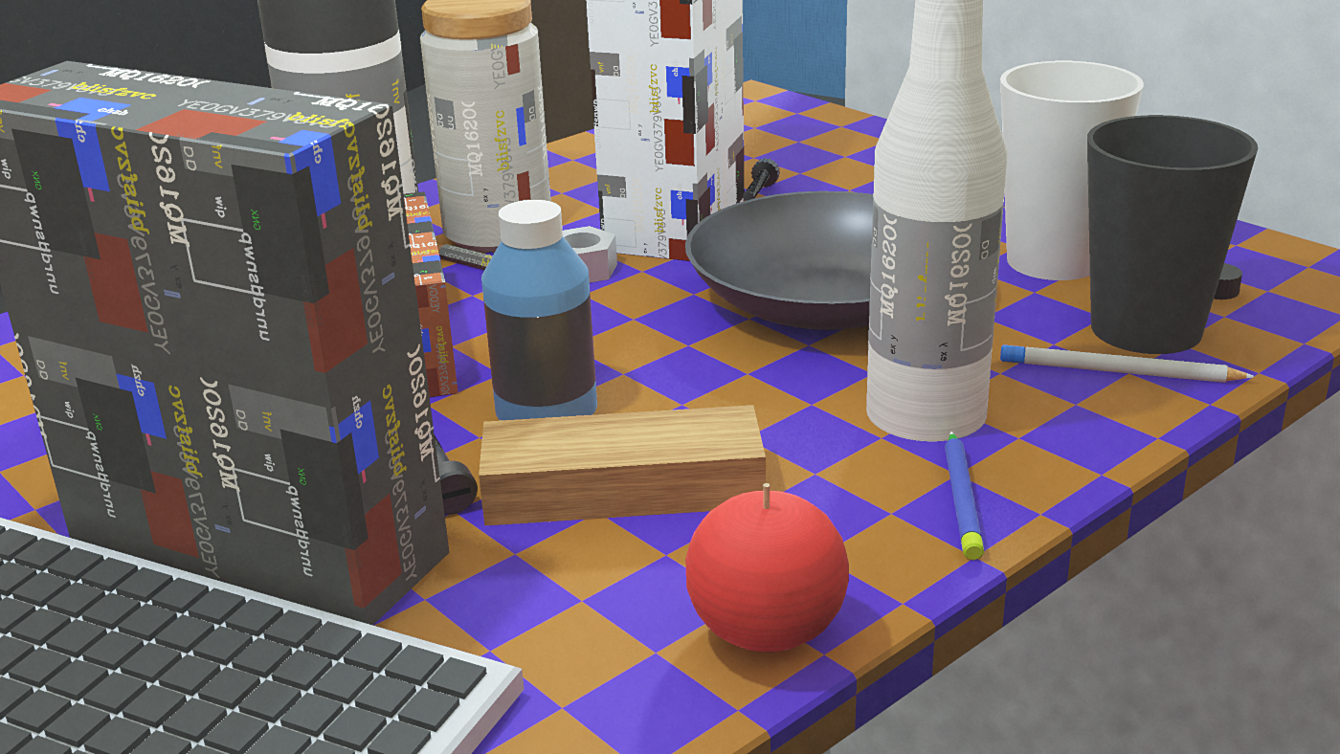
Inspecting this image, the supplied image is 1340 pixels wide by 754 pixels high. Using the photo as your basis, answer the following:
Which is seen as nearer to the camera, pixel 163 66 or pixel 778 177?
pixel 778 177

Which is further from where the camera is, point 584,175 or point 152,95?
point 584,175

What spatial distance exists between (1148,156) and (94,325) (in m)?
0.546

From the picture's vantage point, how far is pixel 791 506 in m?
0.569

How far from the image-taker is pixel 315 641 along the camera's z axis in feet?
1.876

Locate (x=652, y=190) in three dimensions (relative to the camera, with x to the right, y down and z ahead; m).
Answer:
(-0.011, -0.114, 0.904)

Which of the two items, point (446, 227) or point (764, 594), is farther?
point (446, 227)

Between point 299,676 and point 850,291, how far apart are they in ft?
1.400

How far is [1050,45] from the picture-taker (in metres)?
1.165

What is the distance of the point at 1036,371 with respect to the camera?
77.8 cm

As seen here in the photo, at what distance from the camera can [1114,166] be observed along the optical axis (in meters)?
0.747

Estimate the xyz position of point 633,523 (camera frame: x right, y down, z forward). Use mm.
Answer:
(-17, 66, 666)

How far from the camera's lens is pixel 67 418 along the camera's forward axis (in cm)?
63.1

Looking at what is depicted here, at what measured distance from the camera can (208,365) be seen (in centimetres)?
57.4

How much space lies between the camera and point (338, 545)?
58.7cm

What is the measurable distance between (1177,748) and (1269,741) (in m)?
0.098

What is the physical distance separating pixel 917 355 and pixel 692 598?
193 millimetres

